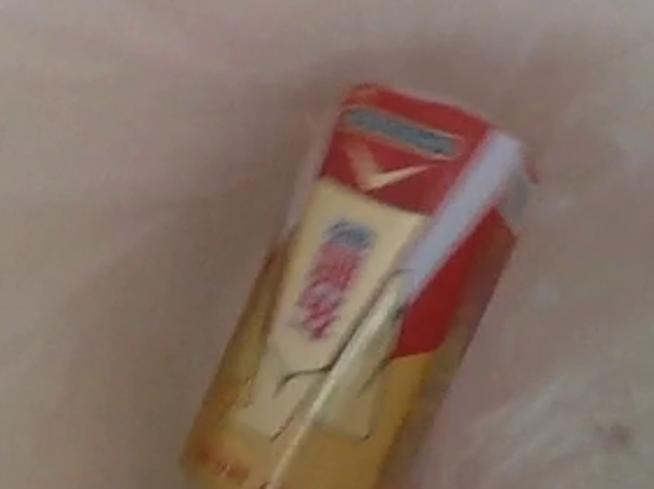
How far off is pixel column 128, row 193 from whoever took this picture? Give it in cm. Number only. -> 25.7
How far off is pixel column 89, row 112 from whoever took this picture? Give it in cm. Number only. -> 22.9
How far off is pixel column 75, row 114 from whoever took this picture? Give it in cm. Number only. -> 22.5
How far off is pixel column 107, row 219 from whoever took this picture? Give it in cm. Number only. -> 25.4
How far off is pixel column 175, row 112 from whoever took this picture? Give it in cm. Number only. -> 25.6
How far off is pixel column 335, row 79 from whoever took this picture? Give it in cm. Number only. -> 29.1
